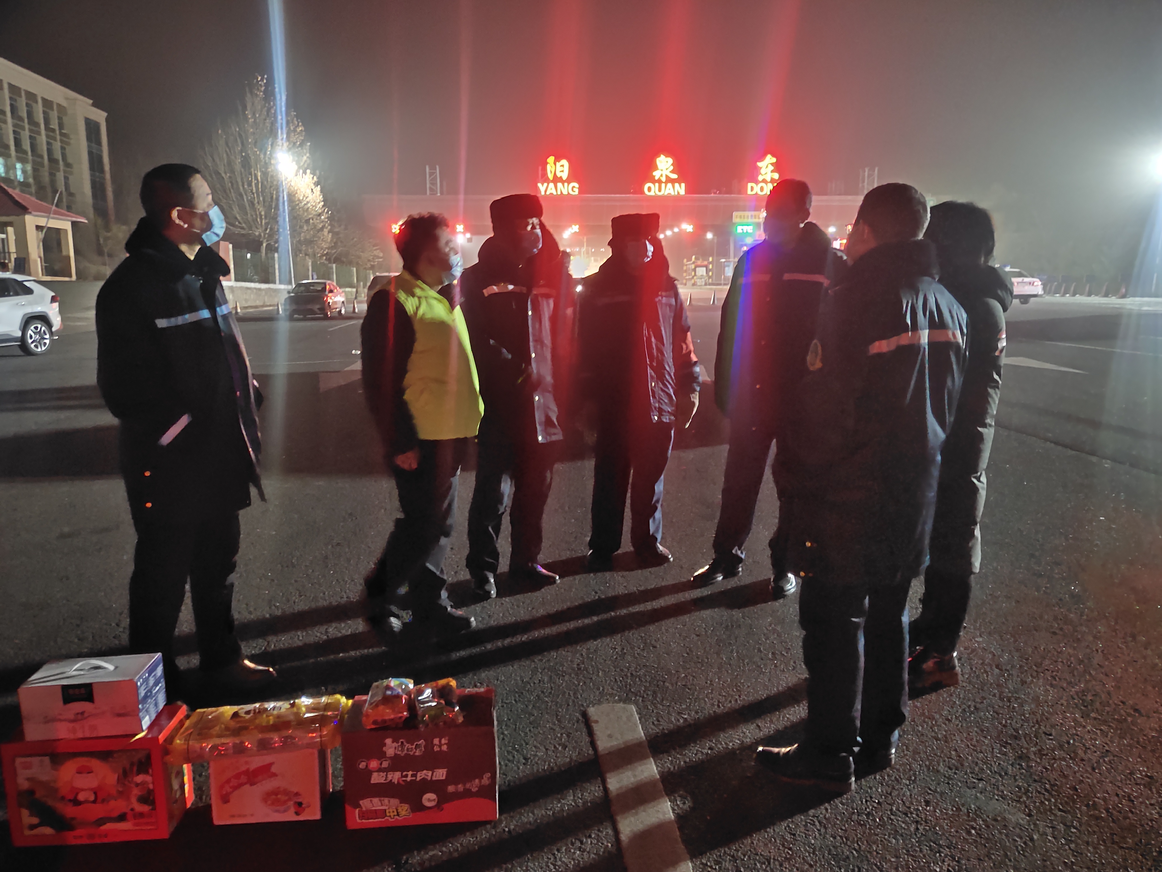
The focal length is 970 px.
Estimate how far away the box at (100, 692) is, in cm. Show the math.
Edges: (18, 702), (165, 692)
Physical size ≈ 38.8 cm
Size in the image = √((165 - 18)² + (702 - 692)²) = 147 px
Depth = focal length × physical size / size in the image = 970 × 38.8 / 147 = 256.0 cm
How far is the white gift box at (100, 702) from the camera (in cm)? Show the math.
Edges: (18, 701), (165, 690)
Physical size ≈ 38.8 cm
Size in the image = √((165 - 18)² + (701 - 690)²) = 147 px
Depth = focal length × physical size / size in the image = 970 × 38.8 / 147 = 256.0 cm
